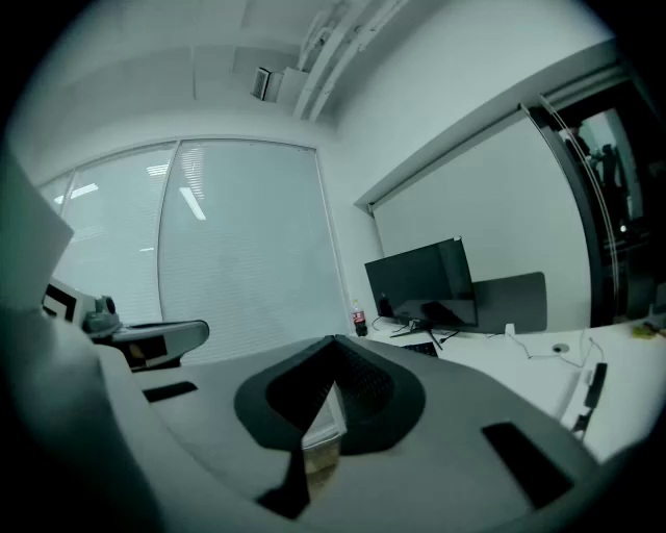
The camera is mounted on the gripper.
The camera is separated from the spot at pixel (314, 255) by 1135 mm.
The depth of the spot at pixel (336, 186) is 1313 mm.
The range from the camera to the spot at pixel (302, 314) is 1010 mm.
